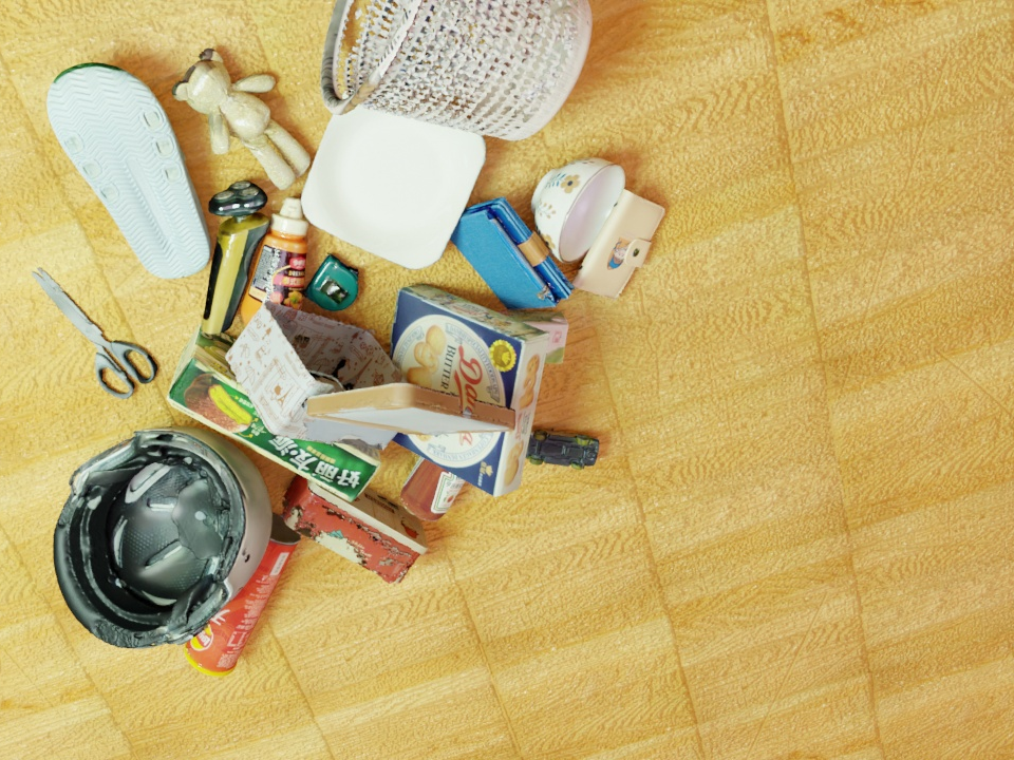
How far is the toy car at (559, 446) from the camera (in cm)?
116.3
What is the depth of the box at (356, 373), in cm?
98.0
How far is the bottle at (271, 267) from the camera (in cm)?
104.3
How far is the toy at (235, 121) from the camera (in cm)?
98.3
